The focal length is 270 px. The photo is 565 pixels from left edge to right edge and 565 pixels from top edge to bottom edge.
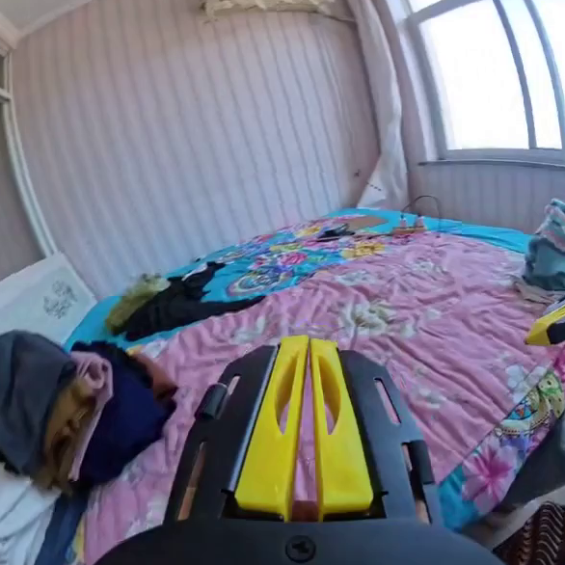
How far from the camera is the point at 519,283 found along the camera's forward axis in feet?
2.219

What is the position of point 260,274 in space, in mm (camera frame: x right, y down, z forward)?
(-112, -44, 1412)

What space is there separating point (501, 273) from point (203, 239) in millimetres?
2011

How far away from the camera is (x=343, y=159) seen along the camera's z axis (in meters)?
2.380

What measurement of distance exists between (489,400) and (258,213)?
2132 millimetres

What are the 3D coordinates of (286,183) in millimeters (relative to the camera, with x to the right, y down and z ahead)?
(25, -845, 2280)

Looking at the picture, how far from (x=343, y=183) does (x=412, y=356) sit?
7.182ft

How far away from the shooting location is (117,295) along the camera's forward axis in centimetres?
194.9

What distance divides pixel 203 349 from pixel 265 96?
2.100 m

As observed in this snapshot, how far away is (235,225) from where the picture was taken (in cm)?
223.6

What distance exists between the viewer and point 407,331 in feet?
2.148

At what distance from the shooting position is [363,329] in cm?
73.4

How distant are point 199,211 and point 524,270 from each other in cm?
209.9

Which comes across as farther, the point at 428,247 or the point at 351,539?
the point at 428,247

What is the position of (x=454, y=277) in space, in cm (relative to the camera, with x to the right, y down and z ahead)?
(61.3, -4.1, 85.9)

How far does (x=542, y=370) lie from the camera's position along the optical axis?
15.73 inches

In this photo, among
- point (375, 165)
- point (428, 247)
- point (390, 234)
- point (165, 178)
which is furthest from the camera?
point (375, 165)

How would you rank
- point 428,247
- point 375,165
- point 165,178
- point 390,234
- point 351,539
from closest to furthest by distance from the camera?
point 351,539, point 428,247, point 390,234, point 165,178, point 375,165

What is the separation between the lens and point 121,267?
202.0 centimetres

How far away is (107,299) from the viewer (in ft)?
6.285

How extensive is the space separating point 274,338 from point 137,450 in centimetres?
48.5

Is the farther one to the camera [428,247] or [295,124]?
[295,124]

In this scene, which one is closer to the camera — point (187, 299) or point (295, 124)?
point (187, 299)
